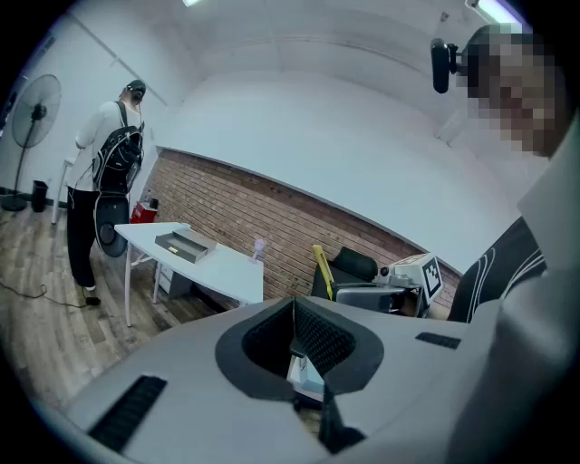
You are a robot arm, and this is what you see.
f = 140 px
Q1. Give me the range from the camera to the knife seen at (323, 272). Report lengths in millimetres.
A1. Looking through the camera, the knife seen at (323, 272) is about 181 millimetres away.

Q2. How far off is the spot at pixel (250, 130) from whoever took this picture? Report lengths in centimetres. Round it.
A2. The spot at pixel (250, 130) has a depth from the camera of 115 centimetres.

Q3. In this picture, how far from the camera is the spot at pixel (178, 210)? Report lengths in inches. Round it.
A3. The distance from the camera to the spot at pixel (178, 210) is 54 inches.

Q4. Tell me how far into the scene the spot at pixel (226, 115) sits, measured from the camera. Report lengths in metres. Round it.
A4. Looking through the camera, the spot at pixel (226, 115) is about 1.22 metres away.

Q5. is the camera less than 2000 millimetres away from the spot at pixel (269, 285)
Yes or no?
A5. Yes

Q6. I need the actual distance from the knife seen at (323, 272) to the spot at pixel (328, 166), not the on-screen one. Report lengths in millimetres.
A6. A straight line from the knife seen at (323, 272) to the spot at pixel (328, 166) would be 1047 millimetres long.

